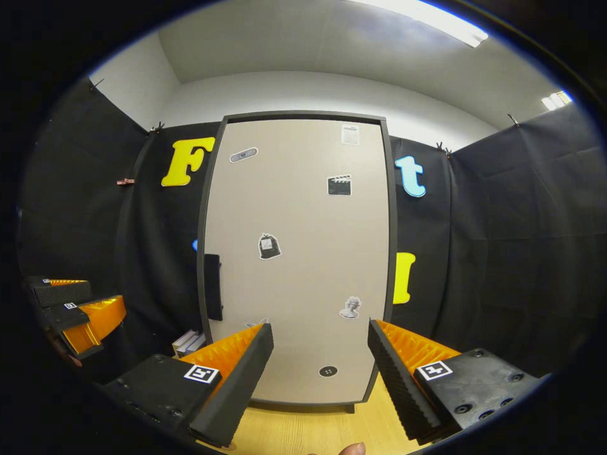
Tell which is farther away: the spot at 487,205 or the cabinet at 294,287. The spot at 487,205
Tell which is farther away: the spot at 363,102 or the spot at 224,289. The spot at 363,102
Tell which is farther away: the spot at 411,265 or the spot at 236,316. The spot at 411,265
What distance is the spot at 232,218 from the camera at? 33.9 cm
